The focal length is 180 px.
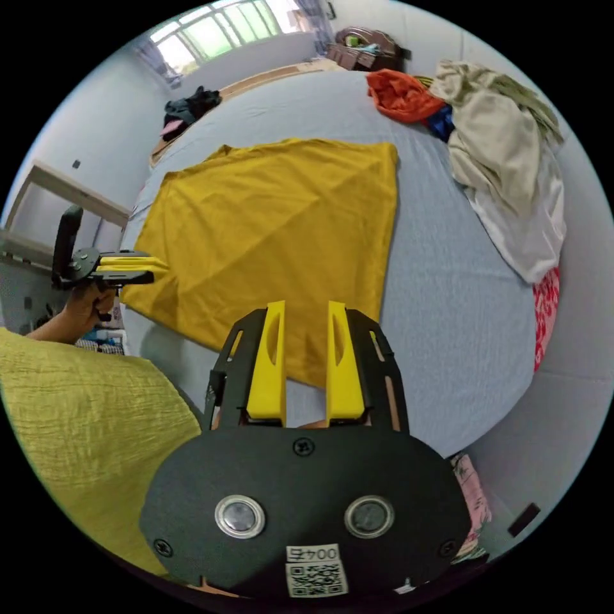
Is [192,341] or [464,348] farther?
[192,341]

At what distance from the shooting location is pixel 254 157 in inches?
13.42

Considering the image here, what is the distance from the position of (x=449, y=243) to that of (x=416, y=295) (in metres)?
0.127

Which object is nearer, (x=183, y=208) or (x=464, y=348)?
(x=464, y=348)

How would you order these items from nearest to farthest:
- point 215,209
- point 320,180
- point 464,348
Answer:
point 464,348, point 320,180, point 215,209

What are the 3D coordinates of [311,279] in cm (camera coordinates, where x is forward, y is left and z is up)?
(26.8, -0.5, 4.8)

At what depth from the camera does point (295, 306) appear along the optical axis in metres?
0.271

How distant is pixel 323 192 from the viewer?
0.905 ft

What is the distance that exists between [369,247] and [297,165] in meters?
0.247

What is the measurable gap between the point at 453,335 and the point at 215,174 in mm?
650

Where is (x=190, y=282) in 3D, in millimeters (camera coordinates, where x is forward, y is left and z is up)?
(318, 243, 59)

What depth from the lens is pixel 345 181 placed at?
270 mm

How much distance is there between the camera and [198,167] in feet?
1.229

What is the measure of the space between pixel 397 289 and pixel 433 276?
71mm

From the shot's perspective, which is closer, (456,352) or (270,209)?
(456,352)

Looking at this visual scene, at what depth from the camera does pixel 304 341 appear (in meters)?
0.266

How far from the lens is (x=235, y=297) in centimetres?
29.1

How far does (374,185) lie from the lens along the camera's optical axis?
0.867ft

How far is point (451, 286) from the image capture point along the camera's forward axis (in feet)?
0.789

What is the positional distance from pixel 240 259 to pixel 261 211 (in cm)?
10.5

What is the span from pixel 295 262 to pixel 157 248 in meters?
0.418

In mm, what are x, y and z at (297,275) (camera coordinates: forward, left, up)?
(273, 17, 55)

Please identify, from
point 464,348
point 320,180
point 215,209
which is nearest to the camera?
point 464,348
